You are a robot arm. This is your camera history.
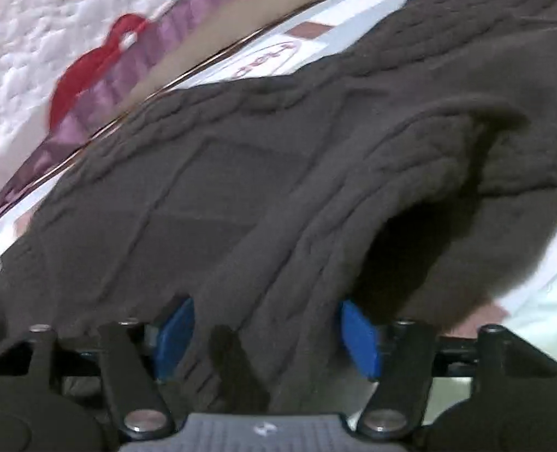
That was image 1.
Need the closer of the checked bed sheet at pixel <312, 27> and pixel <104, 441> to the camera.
pixel <104, 441>
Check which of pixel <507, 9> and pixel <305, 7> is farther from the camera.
pixel <305, 7>
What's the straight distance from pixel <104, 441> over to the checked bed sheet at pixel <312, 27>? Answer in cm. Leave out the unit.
56.6
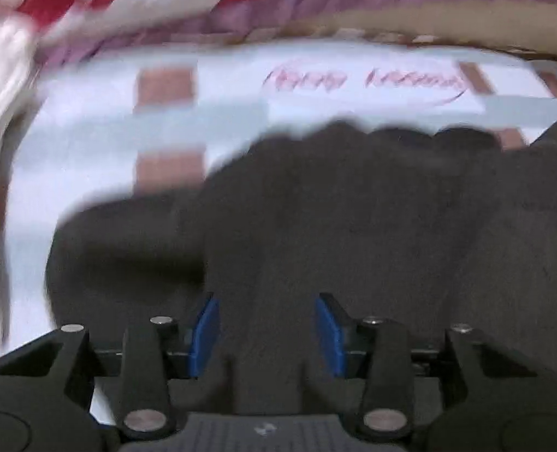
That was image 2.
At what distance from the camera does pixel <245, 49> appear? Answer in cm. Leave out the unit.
48.2
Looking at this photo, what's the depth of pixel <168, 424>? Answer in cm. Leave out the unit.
6.1
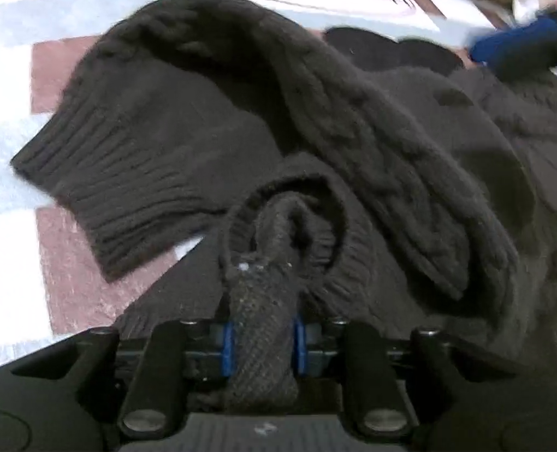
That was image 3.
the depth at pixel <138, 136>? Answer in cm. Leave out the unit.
20.1
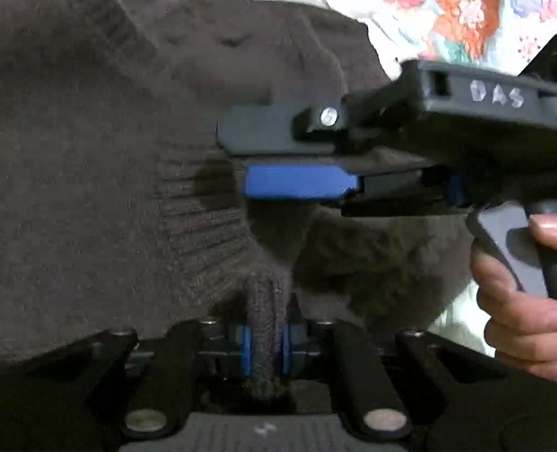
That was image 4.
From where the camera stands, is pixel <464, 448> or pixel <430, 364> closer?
pixel <464, 448>
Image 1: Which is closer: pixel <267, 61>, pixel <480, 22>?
pixel <480, 22>
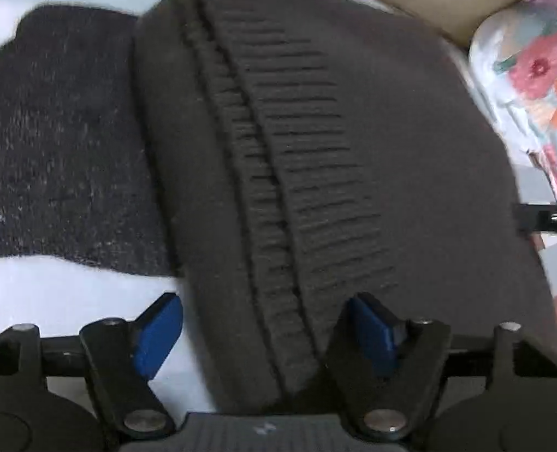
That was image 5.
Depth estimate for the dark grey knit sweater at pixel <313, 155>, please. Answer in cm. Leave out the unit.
16.8
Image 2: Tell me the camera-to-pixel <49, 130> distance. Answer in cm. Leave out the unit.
39.0
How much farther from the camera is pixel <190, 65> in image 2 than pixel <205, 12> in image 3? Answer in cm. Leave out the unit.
26.0
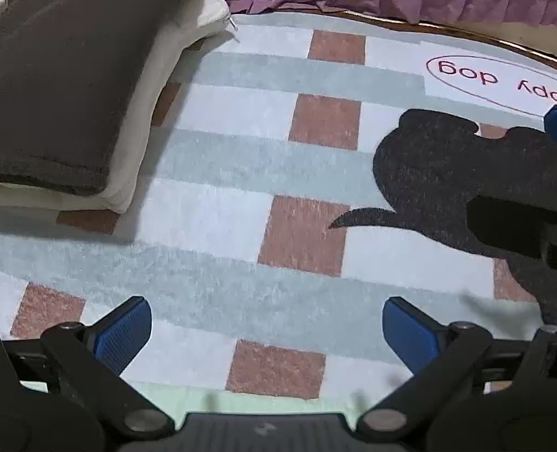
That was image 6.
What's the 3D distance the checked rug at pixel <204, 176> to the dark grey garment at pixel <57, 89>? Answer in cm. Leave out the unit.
16.2
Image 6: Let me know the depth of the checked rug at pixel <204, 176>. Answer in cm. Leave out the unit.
38.7
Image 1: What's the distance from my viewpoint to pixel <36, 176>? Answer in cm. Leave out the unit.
49.0
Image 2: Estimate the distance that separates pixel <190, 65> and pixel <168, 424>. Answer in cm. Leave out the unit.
46.4
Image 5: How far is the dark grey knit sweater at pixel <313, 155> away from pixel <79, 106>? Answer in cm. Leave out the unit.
11.5
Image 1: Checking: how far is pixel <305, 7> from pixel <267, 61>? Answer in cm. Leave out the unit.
17.6
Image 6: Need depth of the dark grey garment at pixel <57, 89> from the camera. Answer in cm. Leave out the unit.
28.0
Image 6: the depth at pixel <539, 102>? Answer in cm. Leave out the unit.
43.6
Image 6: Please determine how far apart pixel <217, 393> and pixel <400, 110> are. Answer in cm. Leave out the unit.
33.8
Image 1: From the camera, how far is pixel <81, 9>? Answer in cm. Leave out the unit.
41.9
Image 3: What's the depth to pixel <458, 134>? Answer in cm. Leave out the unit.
22.3
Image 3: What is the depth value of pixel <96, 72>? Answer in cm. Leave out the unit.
20.7
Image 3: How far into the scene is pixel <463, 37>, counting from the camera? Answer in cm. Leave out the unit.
46.0
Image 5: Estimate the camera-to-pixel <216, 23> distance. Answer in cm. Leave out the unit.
16.5
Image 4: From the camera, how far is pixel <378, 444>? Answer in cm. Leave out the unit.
5.9
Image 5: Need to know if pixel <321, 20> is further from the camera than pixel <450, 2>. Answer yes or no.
no
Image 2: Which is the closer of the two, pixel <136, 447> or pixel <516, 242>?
pixel <136, 447>
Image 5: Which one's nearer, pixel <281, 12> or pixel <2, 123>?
pixel <2, 123>
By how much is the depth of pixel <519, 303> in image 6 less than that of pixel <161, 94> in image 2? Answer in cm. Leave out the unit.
11.5
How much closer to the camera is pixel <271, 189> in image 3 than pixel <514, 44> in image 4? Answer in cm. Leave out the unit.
44.7
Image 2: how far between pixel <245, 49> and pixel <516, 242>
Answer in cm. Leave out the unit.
38.6
